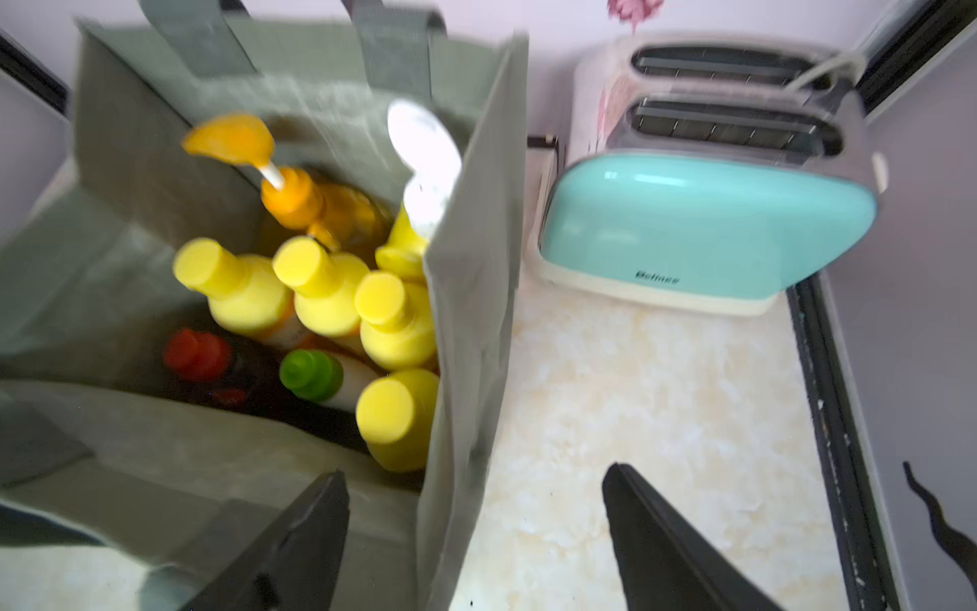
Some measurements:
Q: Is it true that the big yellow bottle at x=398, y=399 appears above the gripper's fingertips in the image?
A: Yes.
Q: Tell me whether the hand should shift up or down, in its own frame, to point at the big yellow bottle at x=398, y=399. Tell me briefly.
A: The gripper should go down.
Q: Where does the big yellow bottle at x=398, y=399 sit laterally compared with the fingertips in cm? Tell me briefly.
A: From here, 3.9 cm left.
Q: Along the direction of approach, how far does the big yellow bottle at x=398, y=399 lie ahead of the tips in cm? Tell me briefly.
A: 6.5 cm from the fingertips.
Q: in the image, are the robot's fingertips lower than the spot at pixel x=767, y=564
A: No.
